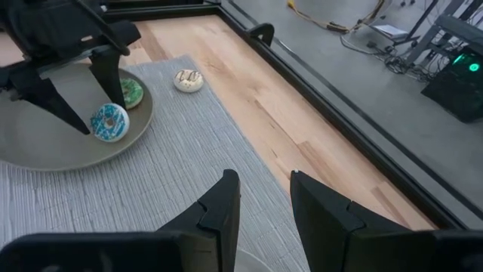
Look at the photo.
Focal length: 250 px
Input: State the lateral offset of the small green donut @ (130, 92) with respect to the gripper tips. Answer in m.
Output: Best guess: 0.176 m left.
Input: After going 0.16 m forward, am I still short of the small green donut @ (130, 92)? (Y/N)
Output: Y
